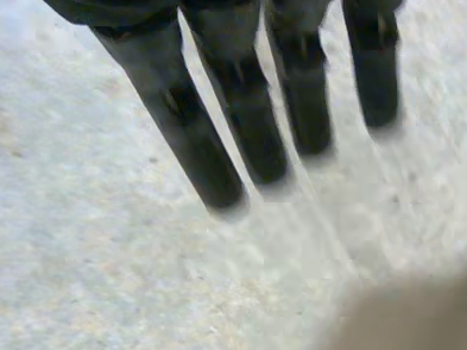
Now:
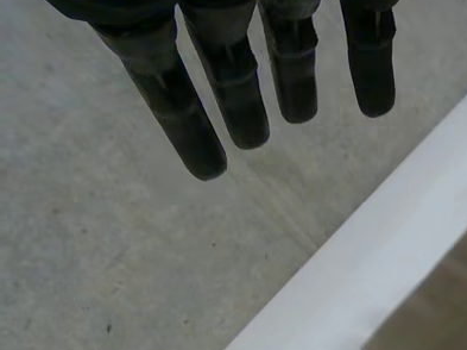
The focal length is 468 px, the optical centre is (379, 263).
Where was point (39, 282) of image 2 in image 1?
[154, 312]
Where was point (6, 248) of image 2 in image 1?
[138, 278]
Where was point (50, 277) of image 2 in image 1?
[163, 310]
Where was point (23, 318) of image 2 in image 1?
[132, 338]
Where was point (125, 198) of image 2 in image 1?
[240, 257]
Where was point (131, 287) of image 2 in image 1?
[222, 333]
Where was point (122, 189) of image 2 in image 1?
[240, 250]
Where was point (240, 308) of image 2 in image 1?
out of view
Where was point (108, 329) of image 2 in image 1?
out of view
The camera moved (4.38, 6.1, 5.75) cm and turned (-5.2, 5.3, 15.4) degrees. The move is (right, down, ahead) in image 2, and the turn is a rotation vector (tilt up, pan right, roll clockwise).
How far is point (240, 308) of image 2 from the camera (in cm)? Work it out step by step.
In image 1: out of view, so can't triangulate
Depth ≈ 52.1 cm
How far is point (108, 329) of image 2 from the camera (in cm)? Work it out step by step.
In image 1: out of view, so can't triangulate
Depth ≈ 46.3 cm
